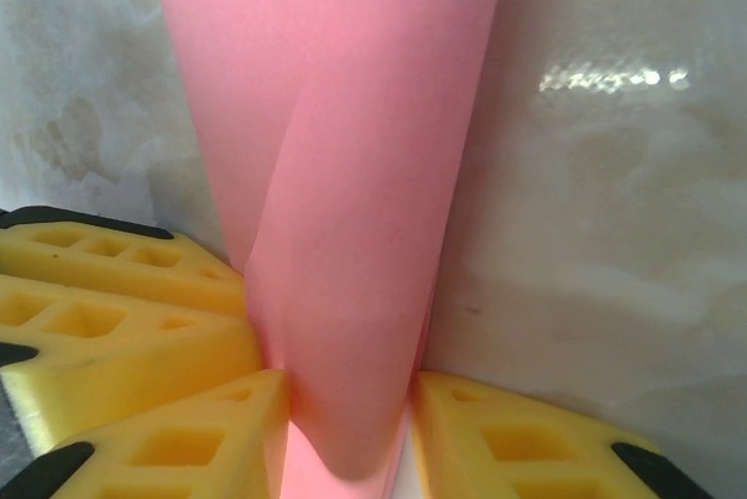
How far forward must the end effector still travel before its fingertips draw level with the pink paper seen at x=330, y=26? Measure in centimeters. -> 1.7
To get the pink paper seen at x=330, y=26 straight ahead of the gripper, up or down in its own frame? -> up
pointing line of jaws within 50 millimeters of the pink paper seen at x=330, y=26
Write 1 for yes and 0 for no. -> 0
